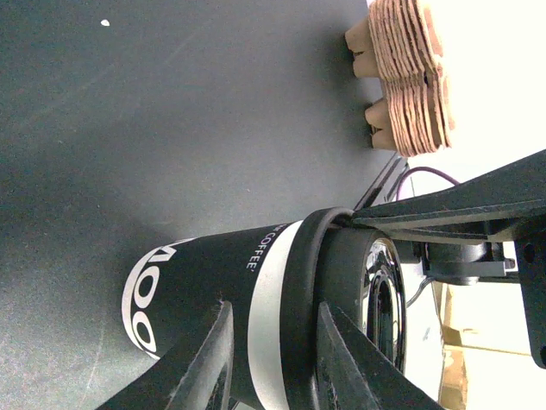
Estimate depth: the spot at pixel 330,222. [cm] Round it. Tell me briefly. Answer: 12 cm.
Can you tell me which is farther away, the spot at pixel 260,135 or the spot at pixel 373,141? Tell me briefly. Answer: The spot at pixel 373,141.
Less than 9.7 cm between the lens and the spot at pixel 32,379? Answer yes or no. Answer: no
